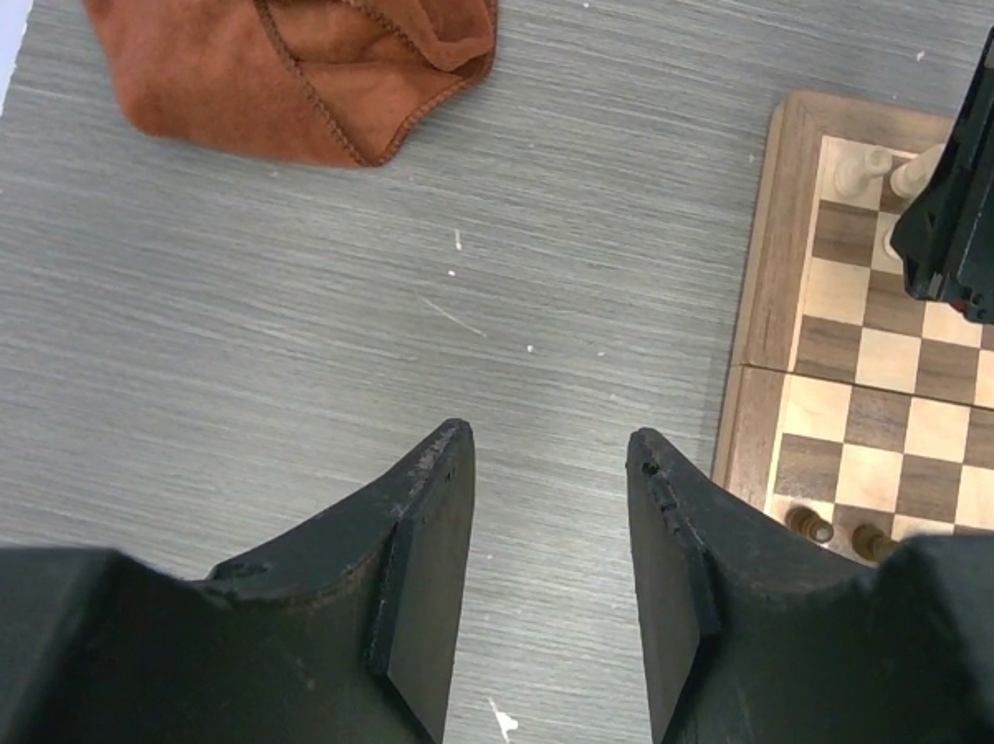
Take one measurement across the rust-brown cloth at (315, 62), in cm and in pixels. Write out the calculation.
Physical size: about 18.9 cm
Edges: (108, 62), (492, 62)
Size in pixels = 492 - 108 = 384 px
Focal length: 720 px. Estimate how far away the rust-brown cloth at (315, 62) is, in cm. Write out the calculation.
Depth = focal length * physical size / size in pixels = 720 * 18.9 / 384 = 35.4 cm
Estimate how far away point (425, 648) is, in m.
0.096
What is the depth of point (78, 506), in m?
0.355
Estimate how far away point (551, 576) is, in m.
0.363
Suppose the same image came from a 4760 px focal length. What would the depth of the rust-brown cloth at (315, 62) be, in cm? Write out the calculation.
Depth = focal length * physical size / size in pixels = 4760 * 18.9 / 384 = 234.3 cm
